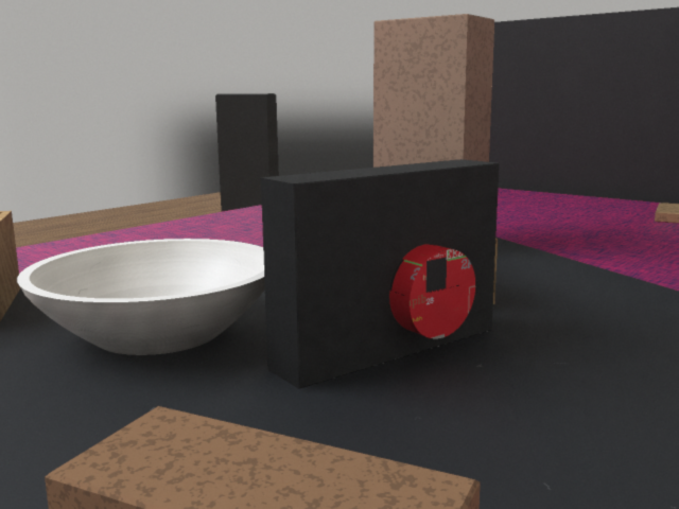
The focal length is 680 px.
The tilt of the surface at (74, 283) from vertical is 40°.
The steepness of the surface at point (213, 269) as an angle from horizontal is 50°.
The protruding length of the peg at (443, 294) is 1.2 cm.
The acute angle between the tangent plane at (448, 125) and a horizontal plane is 90°.
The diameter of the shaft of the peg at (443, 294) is 3.7 cm.
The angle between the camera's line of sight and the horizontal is 13°.
